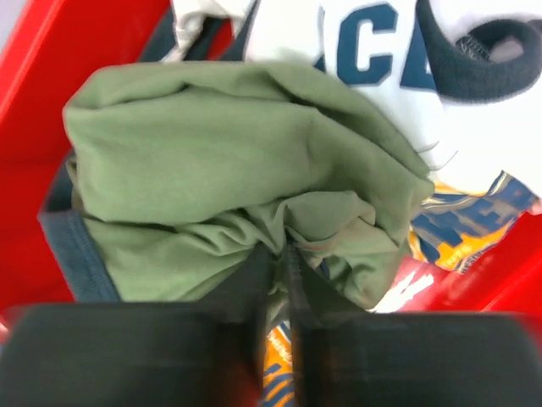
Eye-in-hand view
What's the distance from my viewpoint to pixel x=31, y=369?
Answer: Close to 3.0 cm.
Pixel x=147, y=326 is less than 7 cm from camera, true? True or false?
Answer: true
I want to know how far pixel x=253, y=20 is from the camera.
Answer: Maybe 13.3 cm.
